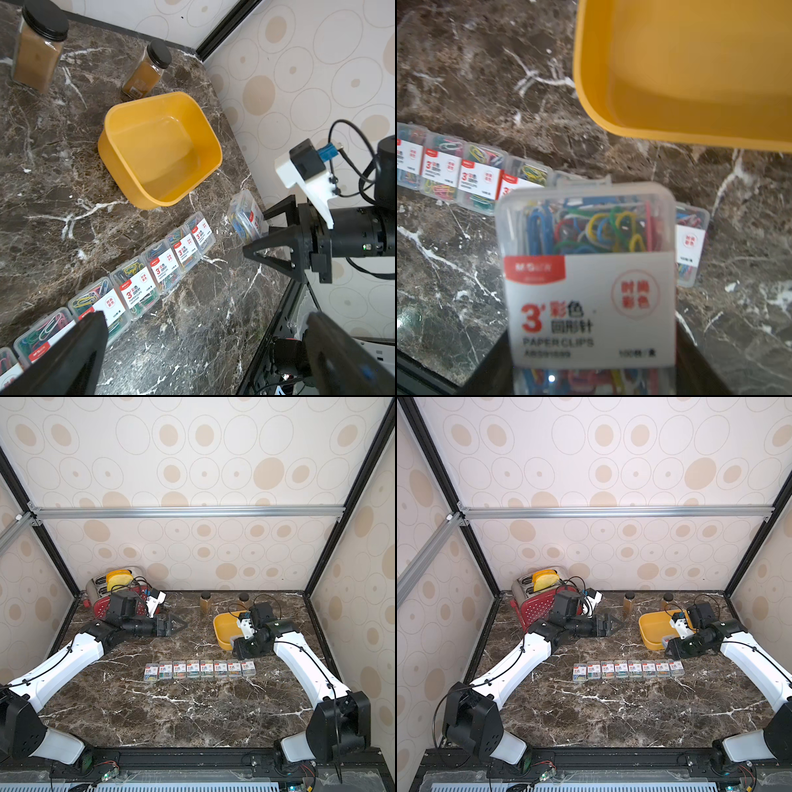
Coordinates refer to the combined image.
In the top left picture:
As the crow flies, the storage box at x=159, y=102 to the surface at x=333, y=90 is 459 mm.
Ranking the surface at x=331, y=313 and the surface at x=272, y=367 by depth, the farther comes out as the surface at x=331, y=313.
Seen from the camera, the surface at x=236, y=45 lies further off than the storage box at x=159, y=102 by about 257 mm.
